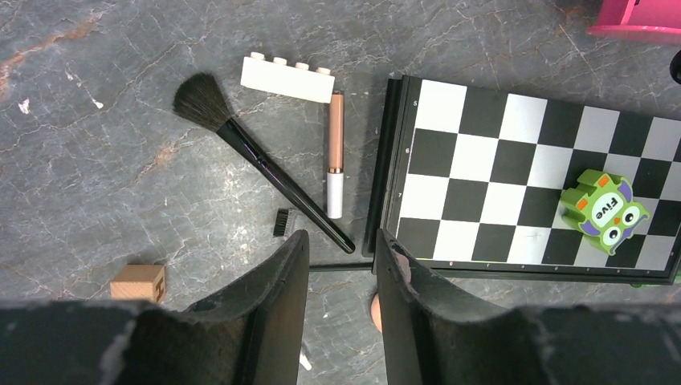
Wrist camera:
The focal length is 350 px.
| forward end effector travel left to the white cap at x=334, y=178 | 11.0 cm |
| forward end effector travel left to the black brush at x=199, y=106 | 12.9 cm |
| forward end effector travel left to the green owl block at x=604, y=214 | 8.7 cm |
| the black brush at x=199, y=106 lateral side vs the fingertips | left |
